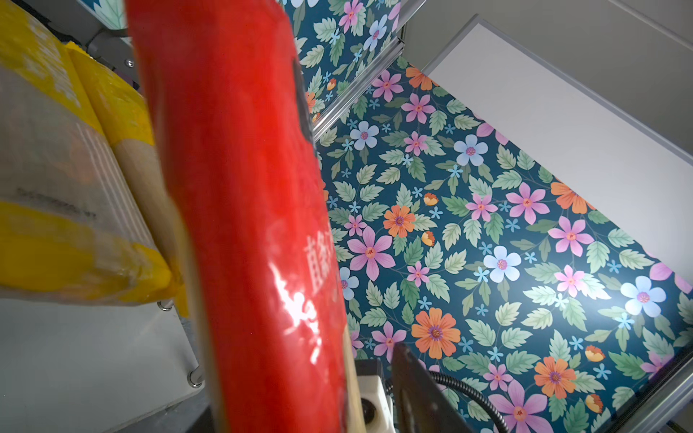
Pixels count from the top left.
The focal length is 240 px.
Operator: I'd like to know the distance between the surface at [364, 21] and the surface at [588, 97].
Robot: 25.7 inches
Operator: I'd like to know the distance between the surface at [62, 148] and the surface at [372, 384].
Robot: 9.0 inches
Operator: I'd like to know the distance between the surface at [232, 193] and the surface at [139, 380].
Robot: 19.7 inches
